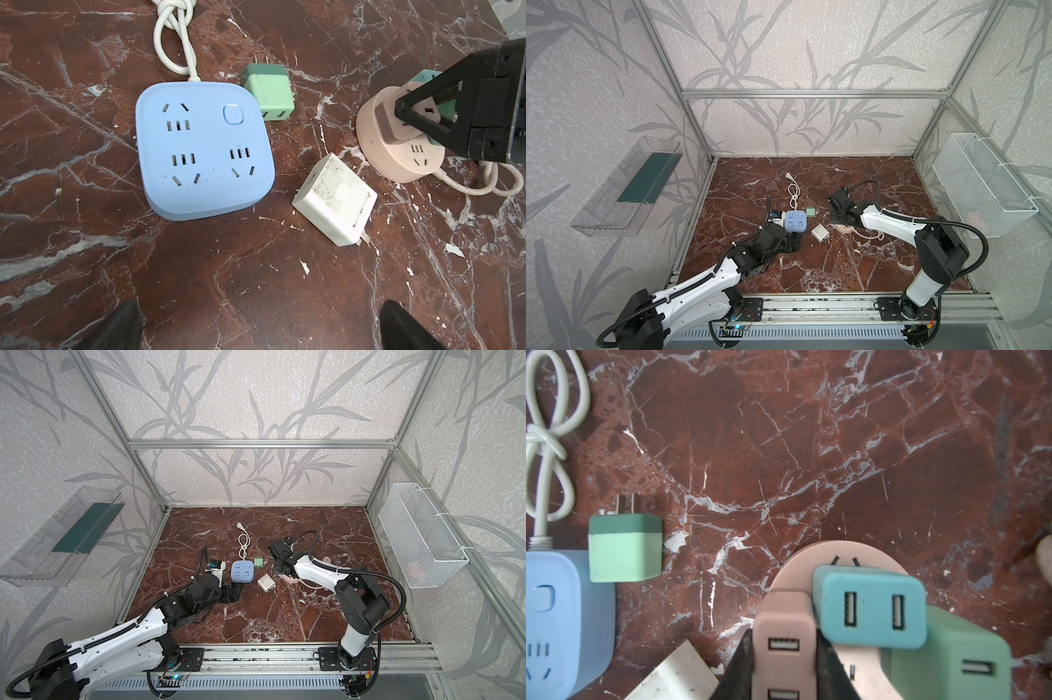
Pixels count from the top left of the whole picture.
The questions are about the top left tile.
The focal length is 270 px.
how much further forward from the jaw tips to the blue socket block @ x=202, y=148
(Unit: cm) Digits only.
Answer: 12.0
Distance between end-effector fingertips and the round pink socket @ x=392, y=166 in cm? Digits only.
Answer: 23.5
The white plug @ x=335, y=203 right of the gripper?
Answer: yes
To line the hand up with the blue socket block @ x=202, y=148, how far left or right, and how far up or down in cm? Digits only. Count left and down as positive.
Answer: [4.3, -1.1]
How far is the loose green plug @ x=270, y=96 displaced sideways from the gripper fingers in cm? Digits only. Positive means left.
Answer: -0.9
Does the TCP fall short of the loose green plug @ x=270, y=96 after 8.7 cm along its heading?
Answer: yes
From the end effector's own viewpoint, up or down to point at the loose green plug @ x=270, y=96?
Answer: up
